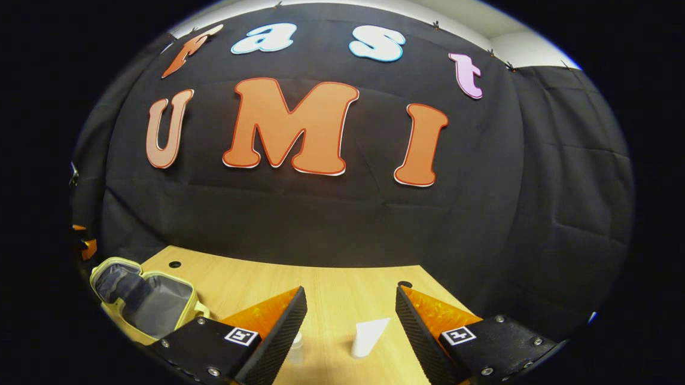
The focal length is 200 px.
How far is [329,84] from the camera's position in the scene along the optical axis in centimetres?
42.5

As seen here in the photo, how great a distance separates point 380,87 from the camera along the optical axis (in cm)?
44.6

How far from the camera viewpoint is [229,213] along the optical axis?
1.639ft

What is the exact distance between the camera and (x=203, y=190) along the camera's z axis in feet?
1.52

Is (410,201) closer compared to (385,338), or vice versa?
(385,338)

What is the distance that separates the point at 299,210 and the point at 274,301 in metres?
0.42

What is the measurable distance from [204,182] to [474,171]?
875 millimetres

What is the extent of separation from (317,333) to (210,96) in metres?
0.75

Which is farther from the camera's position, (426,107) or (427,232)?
(427,232)

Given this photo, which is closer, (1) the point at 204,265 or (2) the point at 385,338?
(2) the point at 385,338

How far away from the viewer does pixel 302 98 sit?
428 mm

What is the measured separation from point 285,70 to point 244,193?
40.5 cm

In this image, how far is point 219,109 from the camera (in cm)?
40.1

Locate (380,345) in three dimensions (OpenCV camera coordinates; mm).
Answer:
(81, 373, 279)

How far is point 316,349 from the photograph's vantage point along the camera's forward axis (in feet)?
0.86

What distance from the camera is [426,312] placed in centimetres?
8.8

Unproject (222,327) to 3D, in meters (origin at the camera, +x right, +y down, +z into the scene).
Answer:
(-0.062, 0.075, 0.057)

